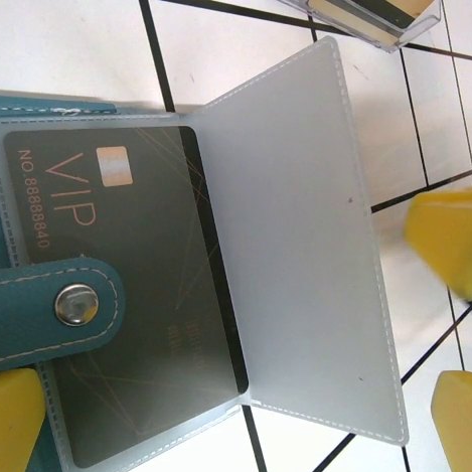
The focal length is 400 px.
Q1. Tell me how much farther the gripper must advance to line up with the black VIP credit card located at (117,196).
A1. 37mm

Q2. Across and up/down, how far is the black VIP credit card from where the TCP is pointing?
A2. 34mm left / 35mm up

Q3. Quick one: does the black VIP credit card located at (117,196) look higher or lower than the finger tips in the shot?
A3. higher

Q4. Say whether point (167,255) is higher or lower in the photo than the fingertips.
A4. higher

